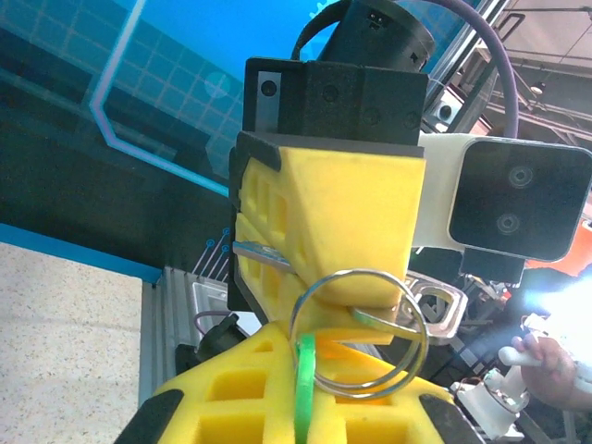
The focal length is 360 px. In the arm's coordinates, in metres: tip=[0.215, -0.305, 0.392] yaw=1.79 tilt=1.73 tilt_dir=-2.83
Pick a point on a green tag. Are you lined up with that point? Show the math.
Green tag: at (307, 346)
Where the gripper would land if lowered straight down: (300, 353)
Gap right in the image ≈ -0.007 m
Gap up in the image ≈ -0.020 m
Image right, in the arm's axes = (cos(yaw), sin(yaw)) = (cos(1.79), sin(1.79)) = (-0.217, 0.976)
Image up, in the arm's axes = (-sin(yaw), cos(yaw)) = (-0.976, -0.217)
Move = gap right × image right + gap up × image up = -0.007 × (-0.217, 0.976) + (-0.020) × (-0.976, -0.217) = (0.021, -0.002) m
Goal = tip + move = (0.215, -0.305) + (0.021, -0.002) = (0.236, -0.307) m
Distance to move = √(0.021² + (-0.002)²) = 0.021 m
Lined up (within 0.02 m)? 0.021 ≥ 0.02, so no
